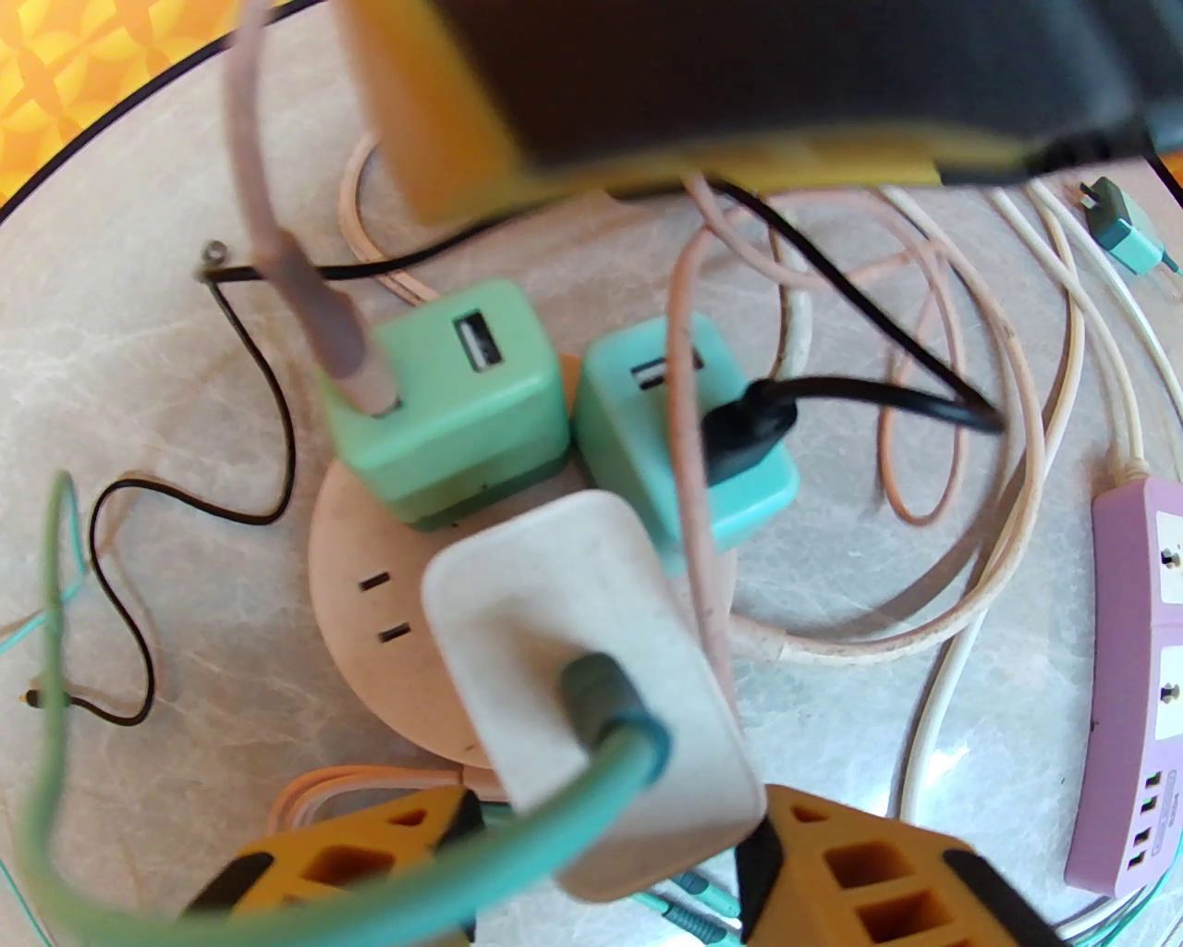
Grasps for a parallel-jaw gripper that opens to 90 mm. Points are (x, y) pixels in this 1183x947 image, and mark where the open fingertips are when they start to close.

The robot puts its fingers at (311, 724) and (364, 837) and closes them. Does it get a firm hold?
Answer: Yes

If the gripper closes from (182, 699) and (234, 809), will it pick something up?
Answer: No

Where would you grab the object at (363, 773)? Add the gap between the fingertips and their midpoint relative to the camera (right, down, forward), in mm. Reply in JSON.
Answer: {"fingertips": [[311, 728], [360, 835]], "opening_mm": 33, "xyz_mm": [-70, 78, 145]}

